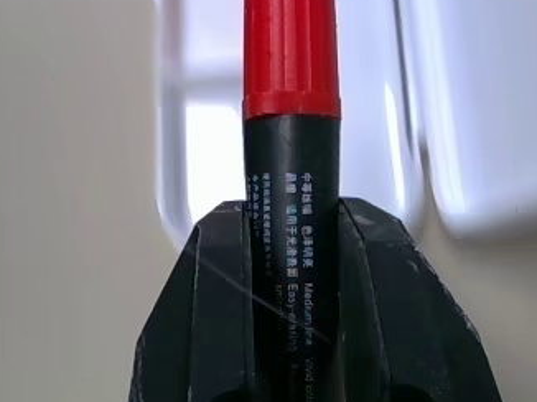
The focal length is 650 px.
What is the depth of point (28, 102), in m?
0.242
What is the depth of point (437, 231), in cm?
21.2
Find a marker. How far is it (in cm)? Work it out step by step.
Pixel: (290, 12)
Opposite edges: (248, 216), (336, 215)
Span in pixels = sqrt((336 - 248)^2 + (216 - 215)^2) = 88 px
True span ≈ 1.5 cm
Distance from the camera = focal length * true span / span in pixels = 650 * 1.5 / 88 = 11.1 cm
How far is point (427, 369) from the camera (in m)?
0.080
